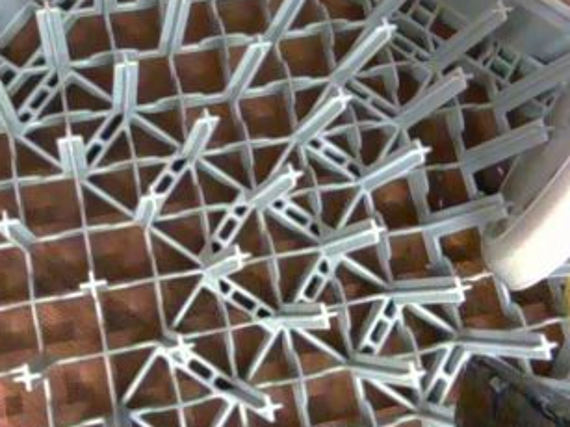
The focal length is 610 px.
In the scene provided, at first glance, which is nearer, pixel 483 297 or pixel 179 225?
pixel 179 225

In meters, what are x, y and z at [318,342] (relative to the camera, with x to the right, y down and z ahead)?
(0.019, 0.081, 0.395)

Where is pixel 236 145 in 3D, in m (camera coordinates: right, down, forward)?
(-0.032, -0.045, 0.398)

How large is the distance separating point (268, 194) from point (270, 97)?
0.300 ft

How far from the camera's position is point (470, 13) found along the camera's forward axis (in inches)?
18.06

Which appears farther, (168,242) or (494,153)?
(494,153)

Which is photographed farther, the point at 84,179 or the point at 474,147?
the point at 474,147

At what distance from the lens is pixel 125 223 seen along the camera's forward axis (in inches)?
14.75

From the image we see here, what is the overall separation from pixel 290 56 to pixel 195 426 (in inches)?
10.06

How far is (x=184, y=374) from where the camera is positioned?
1.221ft

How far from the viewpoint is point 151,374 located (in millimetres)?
368

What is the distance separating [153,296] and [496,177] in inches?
9.84

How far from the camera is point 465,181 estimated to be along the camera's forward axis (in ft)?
1.476

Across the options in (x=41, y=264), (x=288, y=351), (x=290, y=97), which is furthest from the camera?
(x=290, y=97)

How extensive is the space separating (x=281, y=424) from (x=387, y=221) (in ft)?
0.497

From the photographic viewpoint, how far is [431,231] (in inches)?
16.87

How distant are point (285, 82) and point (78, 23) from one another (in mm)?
148

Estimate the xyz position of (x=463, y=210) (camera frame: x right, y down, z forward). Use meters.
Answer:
(0.106, -0.002, 0.395)

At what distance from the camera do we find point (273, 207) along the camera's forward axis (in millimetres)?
408

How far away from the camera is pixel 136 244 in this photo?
1.248 feet

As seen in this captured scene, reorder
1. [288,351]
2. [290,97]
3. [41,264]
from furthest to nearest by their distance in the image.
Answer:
[290,97], [288,351], [41,264]

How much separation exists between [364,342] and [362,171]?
0.366ft

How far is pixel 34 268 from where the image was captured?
36.1 centimetres
